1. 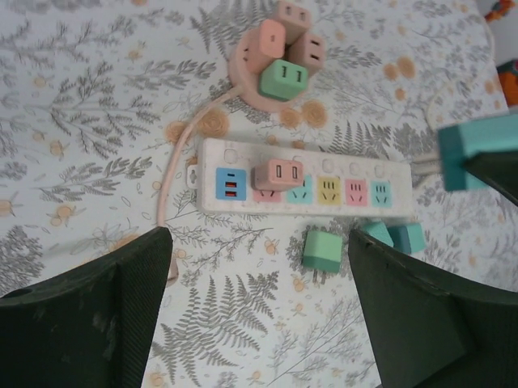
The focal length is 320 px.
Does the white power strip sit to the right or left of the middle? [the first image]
Right
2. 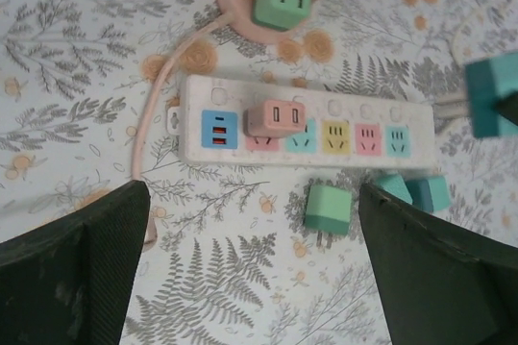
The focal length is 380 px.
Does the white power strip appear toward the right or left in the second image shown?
Right
